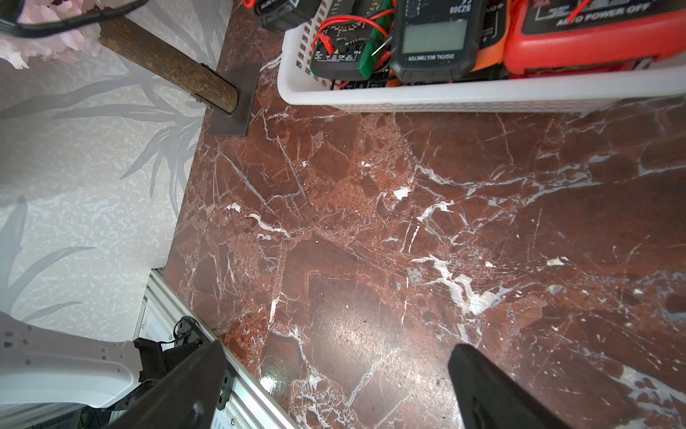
With respect to the gripper tips, the lateral displacement of the white perforated plastic basket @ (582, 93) is 146mm right.
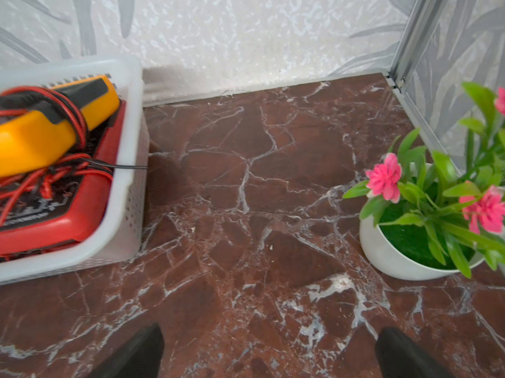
With respect to the gripper tips, the lateral displacement of the white perforated plastic basket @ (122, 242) is 146mm left.
